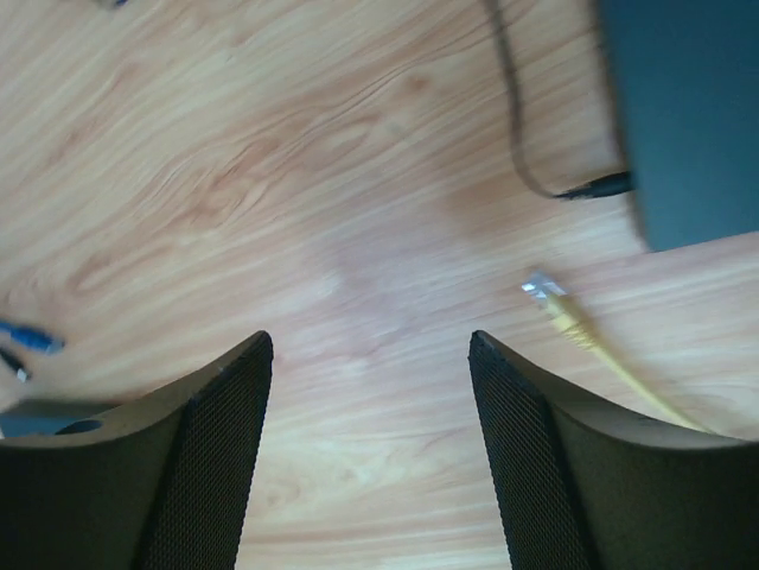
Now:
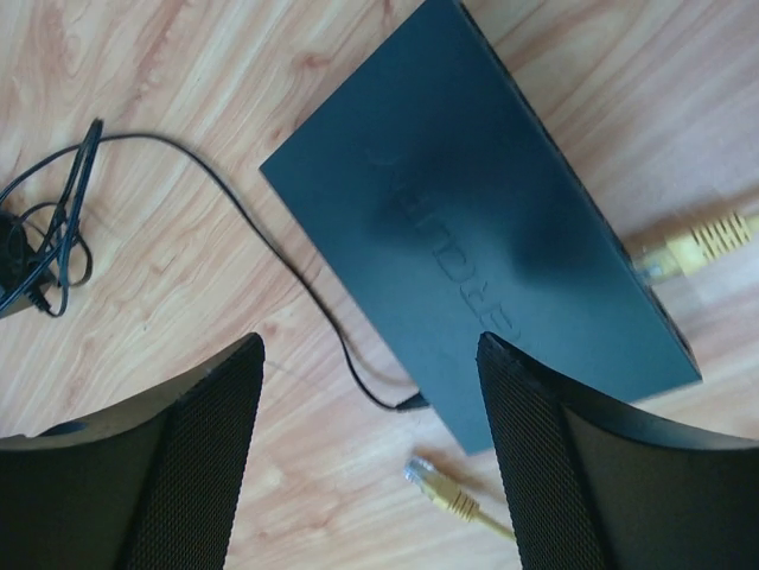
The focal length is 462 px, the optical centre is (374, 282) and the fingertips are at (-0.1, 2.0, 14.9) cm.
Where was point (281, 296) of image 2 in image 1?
[454, 39]
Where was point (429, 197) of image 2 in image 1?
out of view
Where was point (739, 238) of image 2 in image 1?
out of view
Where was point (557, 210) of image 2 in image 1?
out of view
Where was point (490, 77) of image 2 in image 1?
out of view
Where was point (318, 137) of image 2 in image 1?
out of view
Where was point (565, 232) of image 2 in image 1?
out of view
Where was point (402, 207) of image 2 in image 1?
out of view
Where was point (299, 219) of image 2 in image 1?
out of view
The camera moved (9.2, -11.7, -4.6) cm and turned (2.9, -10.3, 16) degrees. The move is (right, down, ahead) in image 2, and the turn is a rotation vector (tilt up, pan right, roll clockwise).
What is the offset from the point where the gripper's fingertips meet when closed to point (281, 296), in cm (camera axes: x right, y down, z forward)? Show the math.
Match in image 1: (454, 39)
Lens distortion: small
Corrected for the turn = (454, 39) rotated by (-2.9, 10.3, -16) degrees = (470, 36)
Disparity in y = 36 - 296 = -260 px
Pixels from centre = 36 - 282 = -246 px
Depth = (focal length * move down - pixels from centre * move ahead) / disparity = (462 * (-11.7) - (-246) * (-4.6)) / (-260) = (-5405.4 - 1131.6) / (-260) = -6537 / (-260) = 25.1 cm
Right of the camera = (x - centre x) * depth / focal length = (281 - 374) * 25.1 / 462 = -5.1 cm
Down from the camera = (y - centre y) * depth / focal length = (296 - 282) * 25.1 / 462 = 0.8 cm
From the fingertips = (right, down, depth) - fingertips = (-5.1, 0.8, 25.1) - (-0.1, 2.0, 14.9) = (-5.0, -1.2, 10.2) cm
Between the fingers? no
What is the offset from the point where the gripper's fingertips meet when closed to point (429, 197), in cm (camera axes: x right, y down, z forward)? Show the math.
Match in image 1: out of view, so can't triangulate
Depth by eye ~ 16.9 cm
Right of the camera = (x - centre x) * depth / focal length = (429 - 374) * 16.9 / 462 = 2.0 cm
Down from the camera = (y - centre y) * depth / focal length = (197 - 282) * 16.9 / 462 = -3.1 cm
From the fingertips = (right, down, depth) - fingertips = (2.0, -3.1, 16.9) - (-0.1, 2.0, 14.9) = (2.1, -5.1, 2.0) cm
Between the fingers? no
